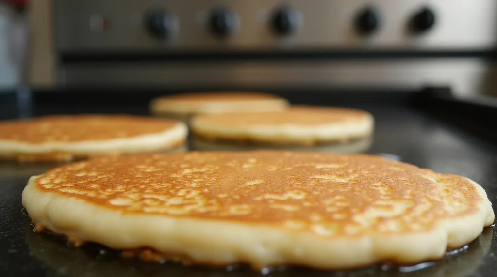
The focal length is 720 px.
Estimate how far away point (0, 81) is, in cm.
97.1
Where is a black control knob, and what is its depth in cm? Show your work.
Position in the image: (160, 23)
Edge pixels: (146, 13), (172, 33)
Size in pixels = sqrt((172 - 146)**2 + (33 - 13)**2) = 33 px
Actual size ~ 4.3 cm
Depth = focal length * actual size / size in pixels = 720 * 4.3 / 33 = 93.8 cm
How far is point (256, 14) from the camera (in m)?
0.972
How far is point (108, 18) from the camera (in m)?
0.981
